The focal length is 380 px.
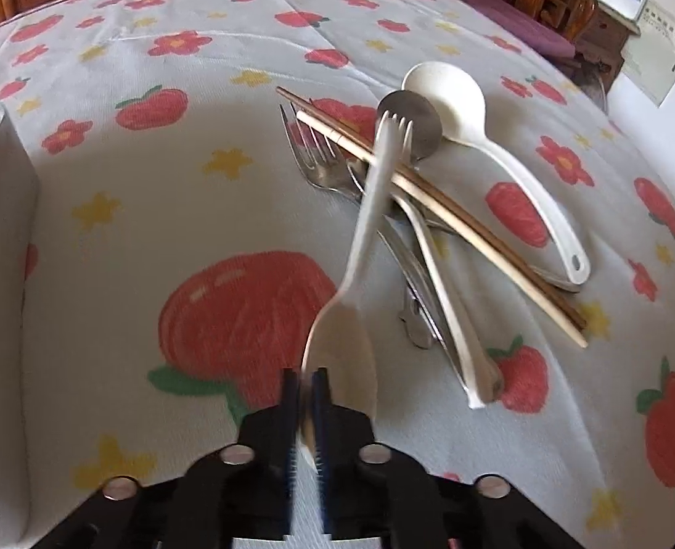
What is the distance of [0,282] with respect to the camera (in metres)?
0.109

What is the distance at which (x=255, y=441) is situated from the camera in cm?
8.3

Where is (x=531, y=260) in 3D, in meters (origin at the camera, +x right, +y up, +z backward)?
(0.107, 0.008, -0.189)

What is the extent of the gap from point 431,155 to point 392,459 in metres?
0.188

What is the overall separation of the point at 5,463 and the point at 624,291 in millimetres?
324

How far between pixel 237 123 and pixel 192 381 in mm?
152

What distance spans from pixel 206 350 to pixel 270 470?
0.072 meters

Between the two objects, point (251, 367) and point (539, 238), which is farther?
point (539, 238)

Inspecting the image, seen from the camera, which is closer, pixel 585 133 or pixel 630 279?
pixel 630 279

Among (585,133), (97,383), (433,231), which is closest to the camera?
(97,383)

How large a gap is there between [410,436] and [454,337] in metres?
0.043

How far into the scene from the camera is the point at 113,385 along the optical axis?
0.120m

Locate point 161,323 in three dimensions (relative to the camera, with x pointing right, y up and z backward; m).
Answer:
(-0.069, -0.019, -0.137)

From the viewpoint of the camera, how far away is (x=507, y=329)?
16.3cm

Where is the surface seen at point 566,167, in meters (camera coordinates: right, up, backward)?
(0.182, 0.084, -0.251)

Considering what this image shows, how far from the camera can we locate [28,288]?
5.18 inches

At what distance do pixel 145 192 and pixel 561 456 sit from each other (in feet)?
0.768

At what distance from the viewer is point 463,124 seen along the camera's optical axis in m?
0.230

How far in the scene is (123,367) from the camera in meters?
0.125

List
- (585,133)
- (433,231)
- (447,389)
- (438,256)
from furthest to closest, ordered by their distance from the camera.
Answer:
(585,133) > (433,231) > (438,256) > (447,389)

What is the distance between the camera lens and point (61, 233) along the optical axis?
15.0cm

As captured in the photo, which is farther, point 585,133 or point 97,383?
point 585,133

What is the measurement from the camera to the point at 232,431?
12.1cm
